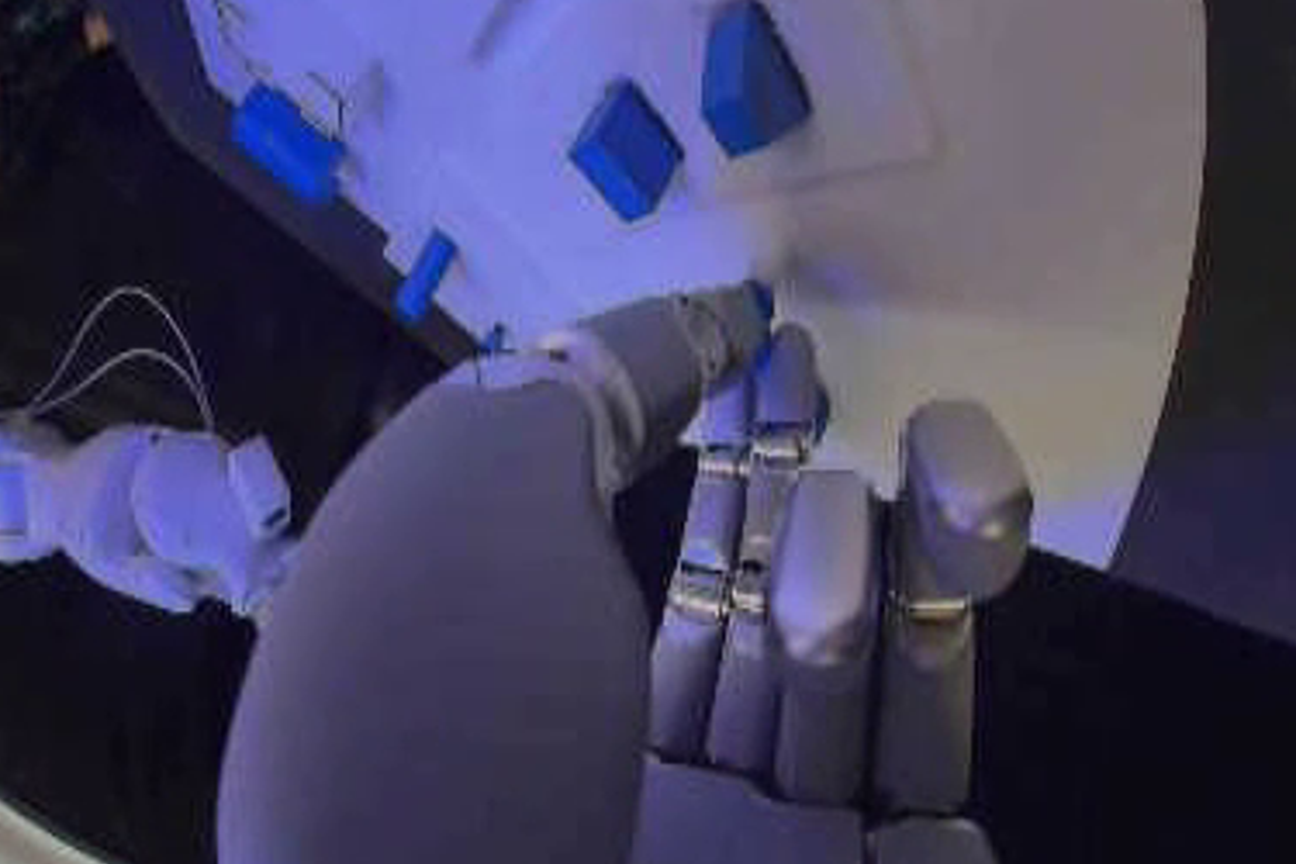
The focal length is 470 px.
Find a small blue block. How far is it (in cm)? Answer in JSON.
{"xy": [623, 143], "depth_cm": 9.8}
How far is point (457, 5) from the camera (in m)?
0.10
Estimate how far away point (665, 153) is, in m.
0.10
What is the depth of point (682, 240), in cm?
14.1
